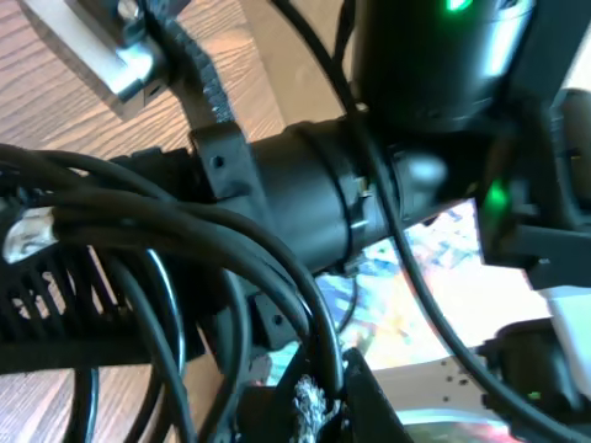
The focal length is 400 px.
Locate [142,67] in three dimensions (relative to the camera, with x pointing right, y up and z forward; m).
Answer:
(-0.048, 0.049, 0.131)

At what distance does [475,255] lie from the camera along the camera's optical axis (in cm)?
100.1

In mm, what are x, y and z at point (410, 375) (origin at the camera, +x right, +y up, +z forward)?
(119, -159, 400)

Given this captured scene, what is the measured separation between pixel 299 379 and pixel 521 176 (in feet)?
0.398

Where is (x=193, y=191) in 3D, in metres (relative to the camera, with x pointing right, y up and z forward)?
(-0.030, 0.009, 0.122)

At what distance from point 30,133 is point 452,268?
96.1 cm

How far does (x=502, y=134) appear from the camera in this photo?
144mm

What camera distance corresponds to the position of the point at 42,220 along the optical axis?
104mm

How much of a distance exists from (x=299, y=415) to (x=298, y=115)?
861 mm

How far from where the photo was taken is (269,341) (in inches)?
4.44

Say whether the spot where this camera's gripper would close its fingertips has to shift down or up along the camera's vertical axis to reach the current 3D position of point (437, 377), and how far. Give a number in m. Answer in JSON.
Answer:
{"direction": "down", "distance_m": 0.118}

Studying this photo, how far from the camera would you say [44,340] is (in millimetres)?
123

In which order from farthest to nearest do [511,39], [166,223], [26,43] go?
[26,43]
[511,39]
[166,223]

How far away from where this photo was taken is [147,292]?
0.112m

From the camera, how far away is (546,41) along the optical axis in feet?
0.391

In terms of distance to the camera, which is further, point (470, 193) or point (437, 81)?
point (470, 193)

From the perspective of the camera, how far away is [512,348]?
13.46 inches

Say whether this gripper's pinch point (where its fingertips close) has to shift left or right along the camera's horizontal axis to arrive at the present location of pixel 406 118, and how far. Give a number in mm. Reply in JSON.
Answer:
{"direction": "right", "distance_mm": 30}

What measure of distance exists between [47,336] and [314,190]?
0.091 m

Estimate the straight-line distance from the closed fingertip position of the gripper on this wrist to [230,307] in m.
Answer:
0.032

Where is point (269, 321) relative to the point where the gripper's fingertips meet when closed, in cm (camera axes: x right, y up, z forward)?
(-1.6, 0.6, 1.7)

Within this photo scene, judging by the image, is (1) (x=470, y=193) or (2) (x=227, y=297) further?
(1) (x=470, y=193)

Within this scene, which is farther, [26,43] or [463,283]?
[463,283]

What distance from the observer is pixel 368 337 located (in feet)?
4.230

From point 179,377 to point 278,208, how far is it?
0.057m

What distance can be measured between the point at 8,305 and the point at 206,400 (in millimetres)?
460

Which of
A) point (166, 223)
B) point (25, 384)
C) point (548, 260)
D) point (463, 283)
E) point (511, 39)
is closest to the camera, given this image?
point (166, 223)
